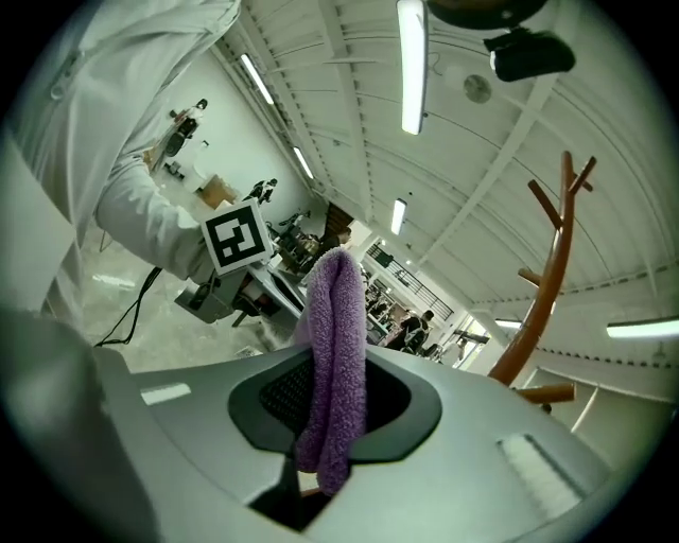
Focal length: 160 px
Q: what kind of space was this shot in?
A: It's a large indoor workshop or warehouse-type space with a white ribbed ceiling and strip lights.
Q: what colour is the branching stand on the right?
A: The branching stand is reddish-brown.
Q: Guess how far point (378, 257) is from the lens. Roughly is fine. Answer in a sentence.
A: It's roughly 4.9 m from the lens.
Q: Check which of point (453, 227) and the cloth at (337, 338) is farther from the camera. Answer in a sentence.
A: Point (453, 227) is farther.
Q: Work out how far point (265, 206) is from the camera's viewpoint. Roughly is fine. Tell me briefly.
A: Close to 4.5 m.
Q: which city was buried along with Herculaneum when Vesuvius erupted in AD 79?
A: Pompeii
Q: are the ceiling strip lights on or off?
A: switched on
